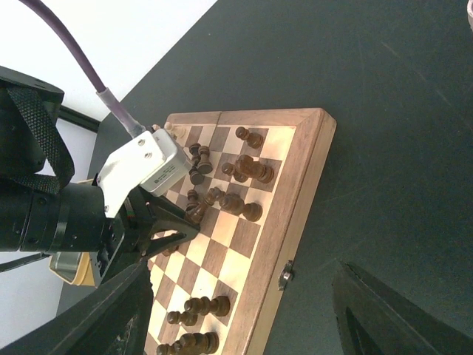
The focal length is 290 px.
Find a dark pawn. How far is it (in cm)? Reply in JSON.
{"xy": [229, 169], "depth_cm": 27.2}
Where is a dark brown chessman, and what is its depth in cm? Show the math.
Pixel: (253, 138)
Edges: (235, 131), (262, 144)
Apparent size = √((262 − 235)² + (144 − 131)²) = 30 px
Actual size ≈ 3.0 cm
Distance from the camera = focal length × actual size ÷ apparent size = 290 × 3.0 ÷ 30 = 29.0 cm
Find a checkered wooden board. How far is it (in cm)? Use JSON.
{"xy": [211, 265], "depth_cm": 28.5}
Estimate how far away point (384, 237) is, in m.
0.20
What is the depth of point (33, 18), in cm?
59.5
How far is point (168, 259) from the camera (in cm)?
33.9
